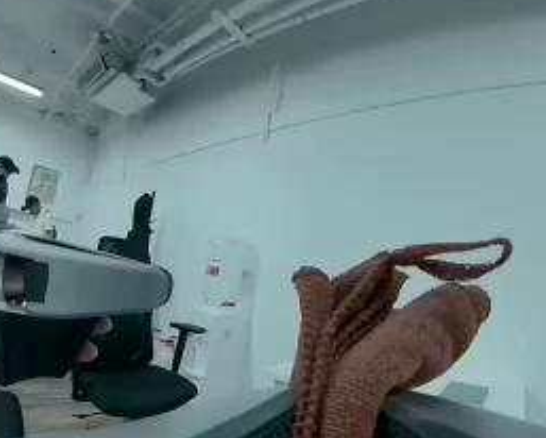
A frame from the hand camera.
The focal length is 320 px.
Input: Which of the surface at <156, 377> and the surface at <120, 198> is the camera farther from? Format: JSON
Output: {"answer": "surface at <120, 198>"}
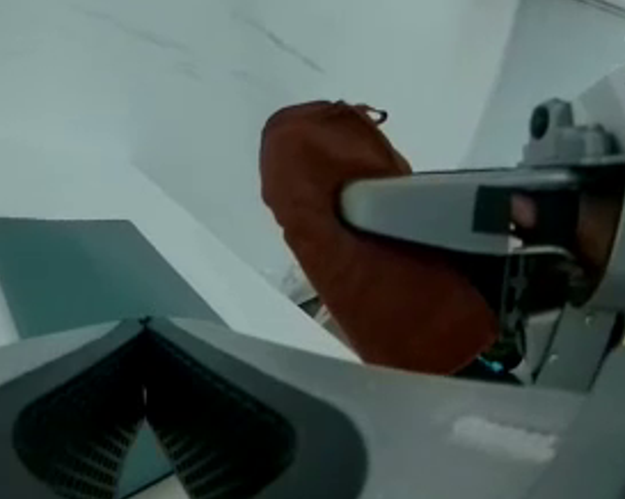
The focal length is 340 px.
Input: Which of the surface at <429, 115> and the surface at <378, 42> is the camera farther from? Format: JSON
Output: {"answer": "surface at <429, 115>"}
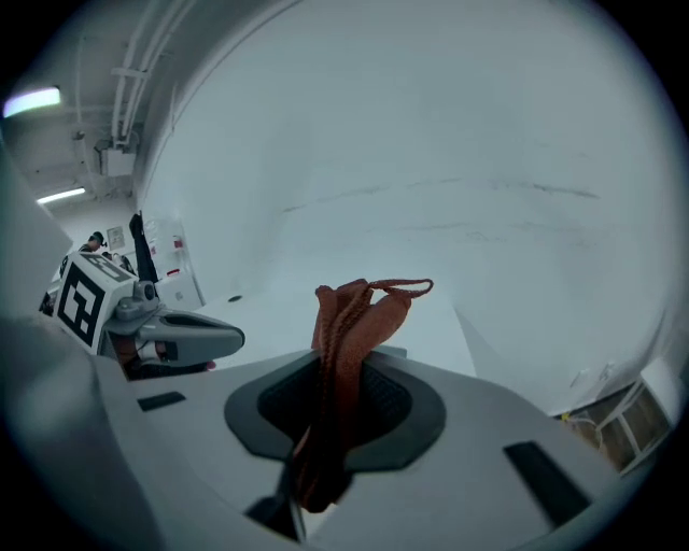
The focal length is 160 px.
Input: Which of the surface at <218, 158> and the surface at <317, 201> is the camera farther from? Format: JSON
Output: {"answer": "surface at <218, 158>"}
